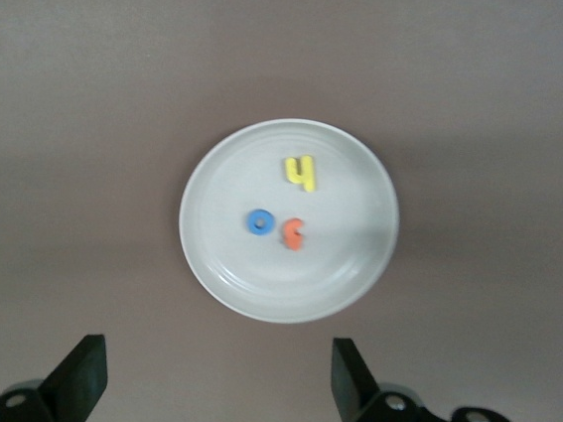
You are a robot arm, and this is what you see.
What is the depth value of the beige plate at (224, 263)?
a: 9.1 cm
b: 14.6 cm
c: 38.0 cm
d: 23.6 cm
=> c
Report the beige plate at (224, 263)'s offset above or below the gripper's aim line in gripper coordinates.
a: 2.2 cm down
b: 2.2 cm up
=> a
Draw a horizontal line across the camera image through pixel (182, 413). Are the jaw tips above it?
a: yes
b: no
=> a
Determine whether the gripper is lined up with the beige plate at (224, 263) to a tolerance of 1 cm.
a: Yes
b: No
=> b
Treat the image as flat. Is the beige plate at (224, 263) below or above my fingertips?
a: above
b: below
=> a
